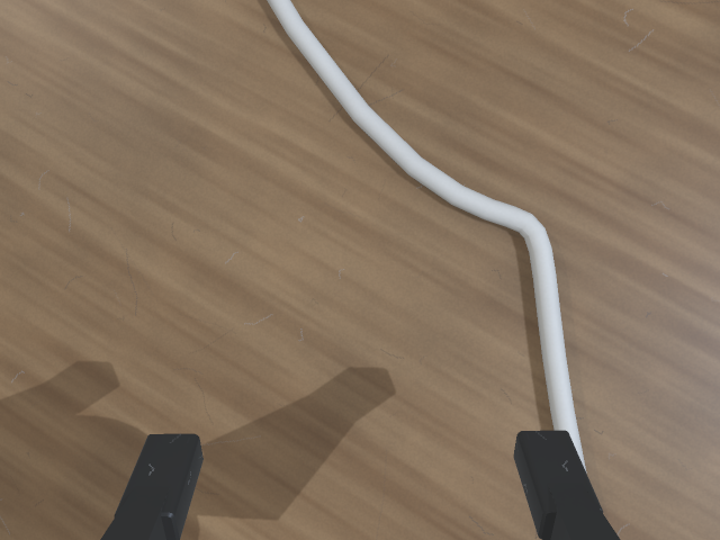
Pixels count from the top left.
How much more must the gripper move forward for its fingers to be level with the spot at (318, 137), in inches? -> 3.7
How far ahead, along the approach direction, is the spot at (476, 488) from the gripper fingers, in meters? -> 0.031
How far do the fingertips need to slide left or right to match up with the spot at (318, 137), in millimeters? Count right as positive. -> -12
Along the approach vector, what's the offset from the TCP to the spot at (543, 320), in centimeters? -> 5.0
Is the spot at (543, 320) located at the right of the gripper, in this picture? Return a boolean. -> true
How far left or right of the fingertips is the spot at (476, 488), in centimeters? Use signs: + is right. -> +3.6
